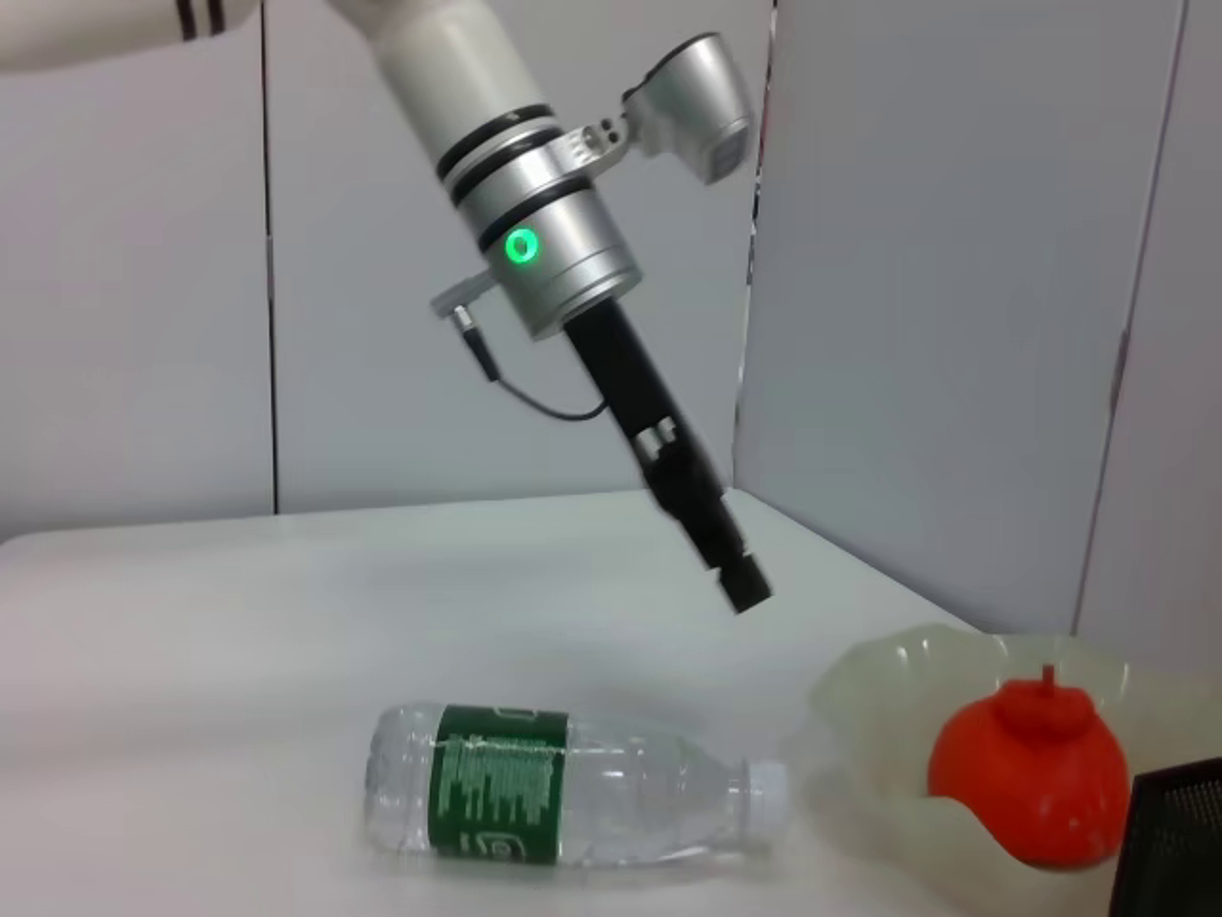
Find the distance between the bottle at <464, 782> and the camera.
47.8 centimeters.
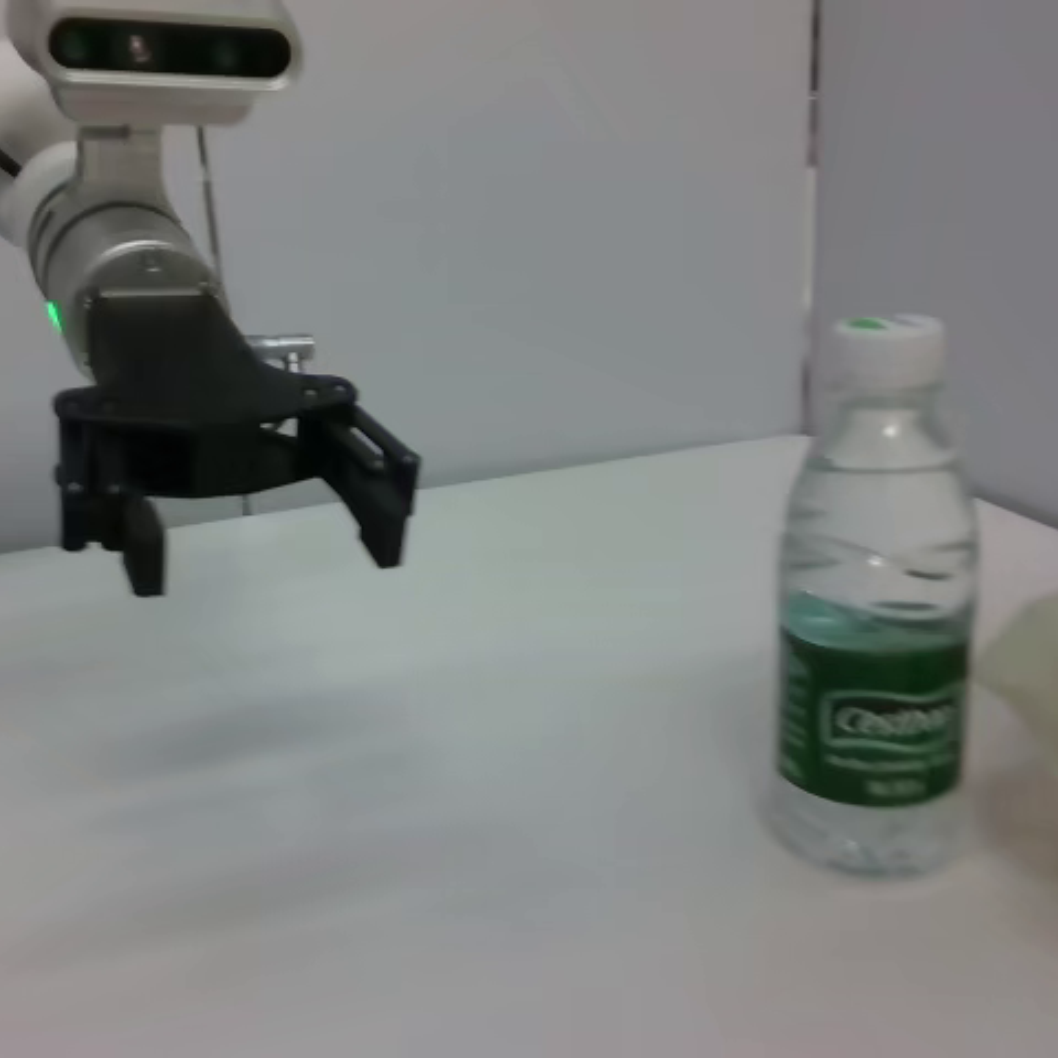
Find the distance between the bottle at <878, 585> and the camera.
41.0 centimeters.
